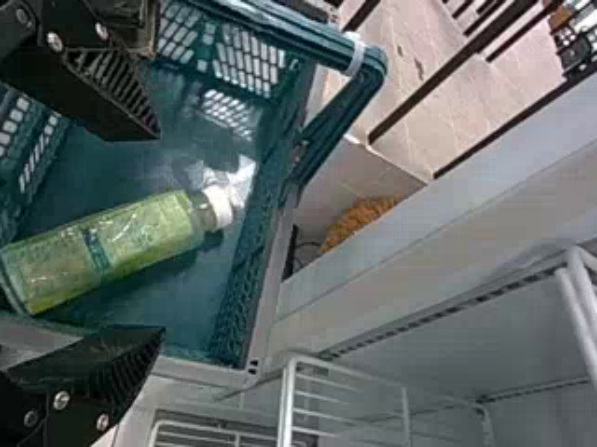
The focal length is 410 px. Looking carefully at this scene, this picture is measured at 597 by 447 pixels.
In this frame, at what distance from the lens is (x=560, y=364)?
432 mm

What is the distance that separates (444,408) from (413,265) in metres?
0.43

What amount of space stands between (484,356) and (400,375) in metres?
0.11

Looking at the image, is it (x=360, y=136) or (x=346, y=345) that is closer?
(x=346, y=345)

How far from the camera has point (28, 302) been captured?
7.90 inches

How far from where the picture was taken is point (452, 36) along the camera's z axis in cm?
238.5

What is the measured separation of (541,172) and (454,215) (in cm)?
5.4

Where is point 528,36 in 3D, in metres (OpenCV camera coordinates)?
(2.243, -1.827, 3.857)

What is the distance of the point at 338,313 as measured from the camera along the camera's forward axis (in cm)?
35.7

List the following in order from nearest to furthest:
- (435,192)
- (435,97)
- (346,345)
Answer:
(435,192) < (346,345) < (435,97)

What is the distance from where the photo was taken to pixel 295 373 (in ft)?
1.40

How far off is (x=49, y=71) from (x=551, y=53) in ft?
17.07

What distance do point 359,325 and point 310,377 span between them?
11.0 cm

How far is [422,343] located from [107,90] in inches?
14.21

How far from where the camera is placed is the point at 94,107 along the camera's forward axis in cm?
15.5

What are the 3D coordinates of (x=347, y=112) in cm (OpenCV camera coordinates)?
(2.6, -5.8, 21.2)

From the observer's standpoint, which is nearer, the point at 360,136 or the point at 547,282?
the point at 547,282

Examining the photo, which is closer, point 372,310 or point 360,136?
point 372,310

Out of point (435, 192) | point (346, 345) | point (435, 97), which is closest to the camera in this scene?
point (435, 192)

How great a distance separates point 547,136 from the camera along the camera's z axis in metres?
0.20

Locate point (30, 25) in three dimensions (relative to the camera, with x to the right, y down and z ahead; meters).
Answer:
(-0.074, -0.055, 0.113)

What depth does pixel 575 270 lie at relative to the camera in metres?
0.22

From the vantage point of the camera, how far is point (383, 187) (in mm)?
1316
